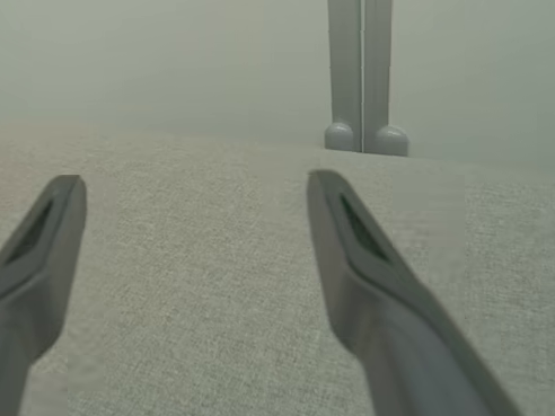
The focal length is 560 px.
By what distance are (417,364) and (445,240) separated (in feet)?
0.90

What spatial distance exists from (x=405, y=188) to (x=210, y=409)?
0.21 m

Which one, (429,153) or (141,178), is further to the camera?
(429,153)

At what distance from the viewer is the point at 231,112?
31.68 inches

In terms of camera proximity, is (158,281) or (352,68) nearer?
(158,281)

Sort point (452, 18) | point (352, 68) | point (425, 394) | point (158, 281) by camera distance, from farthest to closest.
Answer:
point (352, 68) > point (452, 18) > point (158, 281) > point (425, 394)

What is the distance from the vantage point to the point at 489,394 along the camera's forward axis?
7.3cm

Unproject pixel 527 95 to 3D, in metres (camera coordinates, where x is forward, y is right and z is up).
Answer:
(0.656, 0.271, 0.126)

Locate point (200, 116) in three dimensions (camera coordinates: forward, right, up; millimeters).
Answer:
(831, -114, 138)

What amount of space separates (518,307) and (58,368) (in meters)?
0.22

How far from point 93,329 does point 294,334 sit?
4.10 inches

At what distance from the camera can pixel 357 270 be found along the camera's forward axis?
0.09m

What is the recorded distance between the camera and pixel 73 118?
92.4 centimetres

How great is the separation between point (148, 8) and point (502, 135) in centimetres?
48.4

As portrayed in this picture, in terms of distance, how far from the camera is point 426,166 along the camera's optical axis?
0.42 metres

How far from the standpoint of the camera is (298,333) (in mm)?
282

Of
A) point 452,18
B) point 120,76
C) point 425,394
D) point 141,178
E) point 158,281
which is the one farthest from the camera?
point 120,76

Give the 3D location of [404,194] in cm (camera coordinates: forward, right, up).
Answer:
(38.6, 8.2, 1.0)

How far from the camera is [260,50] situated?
733 mm

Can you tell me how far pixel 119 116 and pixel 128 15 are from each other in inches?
7.13

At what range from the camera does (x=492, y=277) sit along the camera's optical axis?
31.0 cm

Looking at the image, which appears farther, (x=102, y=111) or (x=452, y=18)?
(x=102, y=111)

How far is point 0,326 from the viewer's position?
2.90 inches
